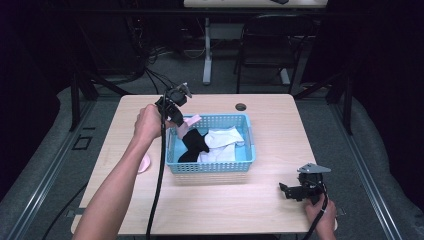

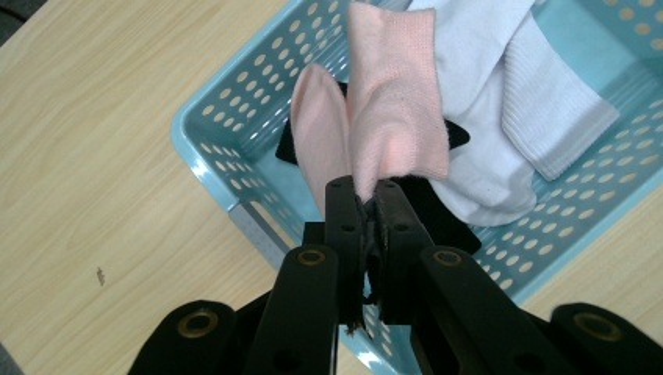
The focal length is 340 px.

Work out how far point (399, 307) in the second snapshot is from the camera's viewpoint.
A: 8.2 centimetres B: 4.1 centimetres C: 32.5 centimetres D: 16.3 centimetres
A

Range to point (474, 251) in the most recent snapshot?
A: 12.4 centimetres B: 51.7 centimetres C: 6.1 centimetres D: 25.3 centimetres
D

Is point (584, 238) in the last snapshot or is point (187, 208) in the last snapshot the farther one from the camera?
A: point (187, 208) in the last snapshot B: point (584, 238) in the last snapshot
A

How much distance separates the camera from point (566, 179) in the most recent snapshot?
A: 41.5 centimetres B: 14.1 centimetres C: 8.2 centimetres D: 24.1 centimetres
D

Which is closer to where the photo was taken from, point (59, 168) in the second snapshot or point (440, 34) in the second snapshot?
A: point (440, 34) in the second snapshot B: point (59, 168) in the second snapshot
A

